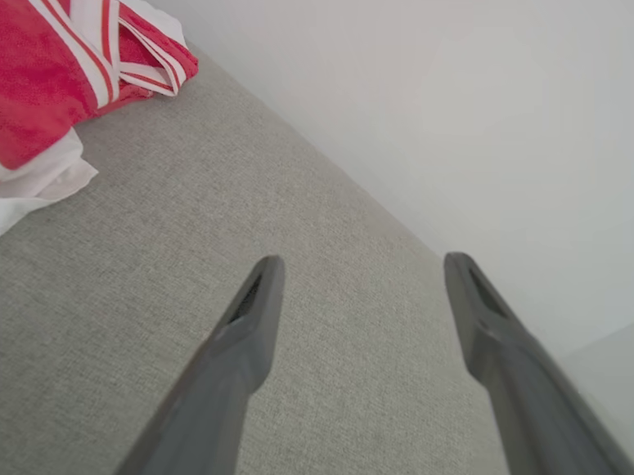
Compare the point at x=294, y=230 with the point at x=236, y=375: which one is closer to the camera?
Answer:
The point at x=236, y=375.
If I'm looking through this camera, how far away is the point at x=460, y=22?
Answer:
46.2 centimetres.
For this image, determine the depth of the point at x=186, y=69.
Answer:
30.7 centimetres.
At what distance from the camera does the point at x=186, y=339 appear?
Answer:
21.3 centimetres.
